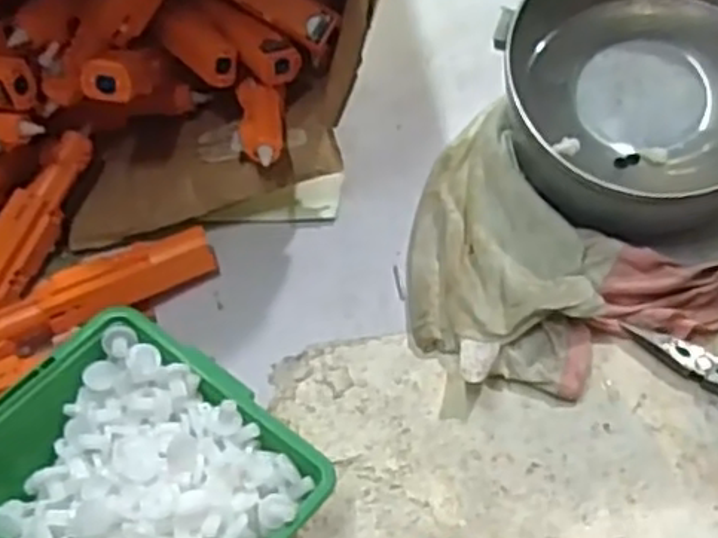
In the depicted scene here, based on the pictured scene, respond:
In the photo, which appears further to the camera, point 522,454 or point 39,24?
point 39,24

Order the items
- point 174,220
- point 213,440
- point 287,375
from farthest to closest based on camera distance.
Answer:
1. point 174,220
2. point 287,375
3. point 213,440

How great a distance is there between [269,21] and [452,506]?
255 millimetres

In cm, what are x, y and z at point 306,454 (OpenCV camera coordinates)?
(-2.0, 7.7, 35.6)

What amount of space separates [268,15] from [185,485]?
238 mm

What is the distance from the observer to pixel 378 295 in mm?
443

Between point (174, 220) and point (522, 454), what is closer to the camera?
point (522, 454)

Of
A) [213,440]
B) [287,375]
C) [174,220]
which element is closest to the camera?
[213,440]

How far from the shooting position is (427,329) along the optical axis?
417 millimetres

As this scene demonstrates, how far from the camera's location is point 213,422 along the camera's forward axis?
0.360 metres

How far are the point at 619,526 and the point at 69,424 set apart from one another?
0.776 ft

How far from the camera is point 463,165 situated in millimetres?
457

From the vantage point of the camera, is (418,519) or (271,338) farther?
(271,338)

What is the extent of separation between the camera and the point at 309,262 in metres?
0.460

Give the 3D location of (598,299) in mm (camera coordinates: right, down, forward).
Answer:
(112, 14, 388)

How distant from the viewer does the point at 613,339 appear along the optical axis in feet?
1.331

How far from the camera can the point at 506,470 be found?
379mm

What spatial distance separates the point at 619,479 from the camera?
1.209ft

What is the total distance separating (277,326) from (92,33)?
0.535ft

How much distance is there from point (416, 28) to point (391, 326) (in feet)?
0.686

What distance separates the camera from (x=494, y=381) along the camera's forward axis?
404 mm

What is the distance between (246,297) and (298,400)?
0.067m

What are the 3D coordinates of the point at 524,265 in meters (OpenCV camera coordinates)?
(0.082, -0.001, 0.417)
